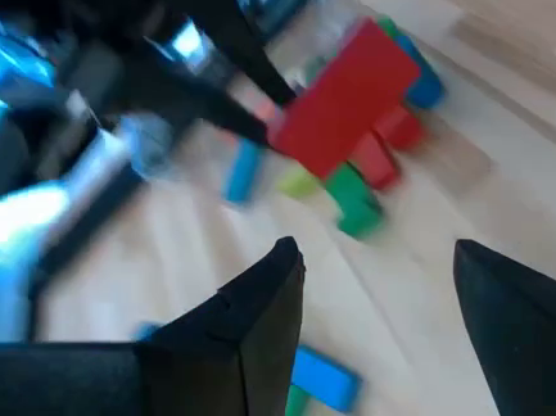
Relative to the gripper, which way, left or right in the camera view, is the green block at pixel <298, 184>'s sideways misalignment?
Left.
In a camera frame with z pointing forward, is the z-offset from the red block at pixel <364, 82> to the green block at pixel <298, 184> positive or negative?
Positive.
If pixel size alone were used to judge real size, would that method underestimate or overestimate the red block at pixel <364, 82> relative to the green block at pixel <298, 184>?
Overestimate.
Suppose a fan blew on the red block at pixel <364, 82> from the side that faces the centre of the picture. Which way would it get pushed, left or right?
Right.
